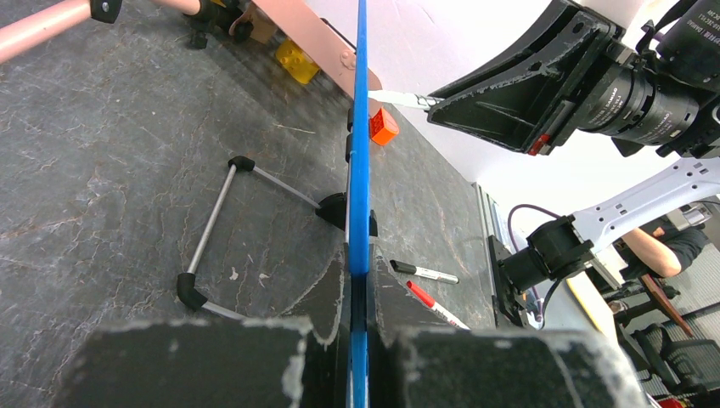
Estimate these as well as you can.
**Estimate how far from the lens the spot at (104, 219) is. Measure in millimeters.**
228mm

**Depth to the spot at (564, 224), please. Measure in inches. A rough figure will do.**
23in

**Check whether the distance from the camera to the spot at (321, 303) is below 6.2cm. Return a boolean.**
false

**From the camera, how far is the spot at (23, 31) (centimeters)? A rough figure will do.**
20cm

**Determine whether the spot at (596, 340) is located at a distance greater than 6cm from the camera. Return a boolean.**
false

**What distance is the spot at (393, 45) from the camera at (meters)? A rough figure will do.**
0.76m

